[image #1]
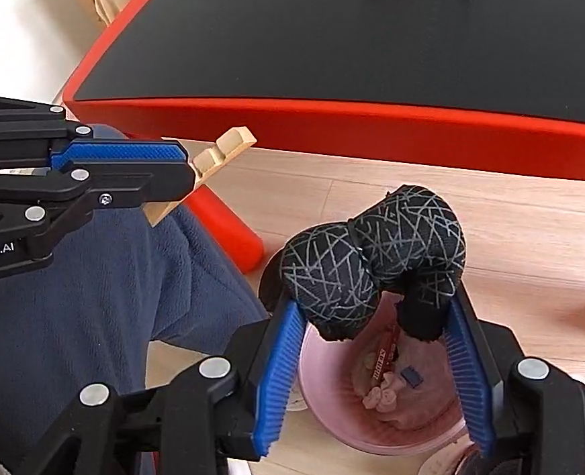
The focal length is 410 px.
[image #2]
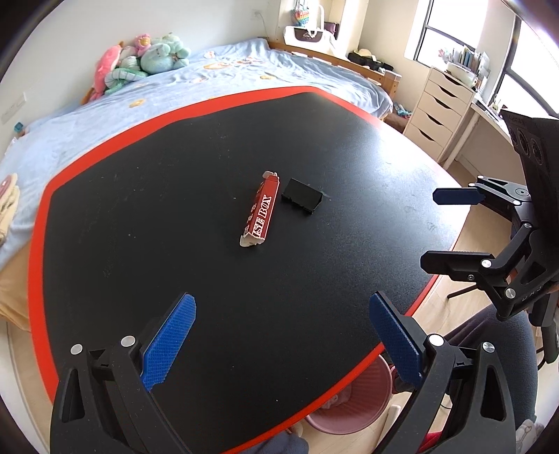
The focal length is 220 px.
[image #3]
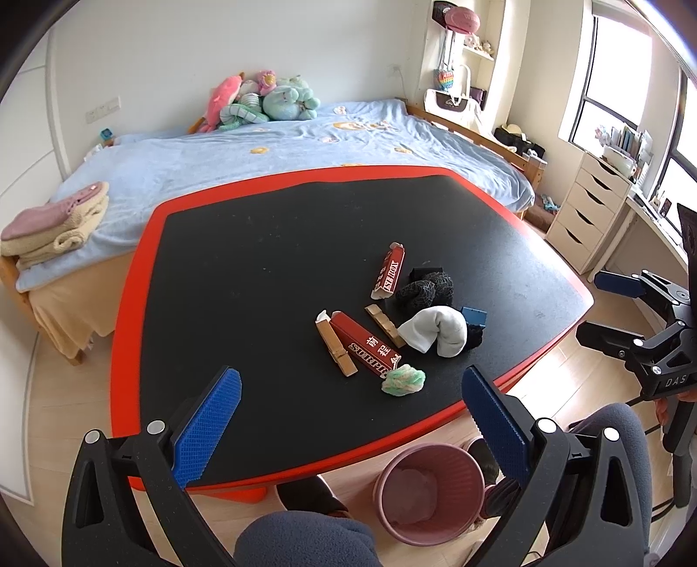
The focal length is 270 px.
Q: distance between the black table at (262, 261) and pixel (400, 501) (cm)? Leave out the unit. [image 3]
60.8

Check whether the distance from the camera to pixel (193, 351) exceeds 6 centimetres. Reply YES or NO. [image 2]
YES

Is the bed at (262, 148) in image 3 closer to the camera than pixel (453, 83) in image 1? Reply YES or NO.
NO

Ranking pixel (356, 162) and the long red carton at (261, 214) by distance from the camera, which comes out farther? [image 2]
pixel (356, 162)

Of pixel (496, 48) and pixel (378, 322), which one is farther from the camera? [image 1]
pixel (378, 322)

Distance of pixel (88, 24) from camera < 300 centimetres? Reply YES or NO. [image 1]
YES

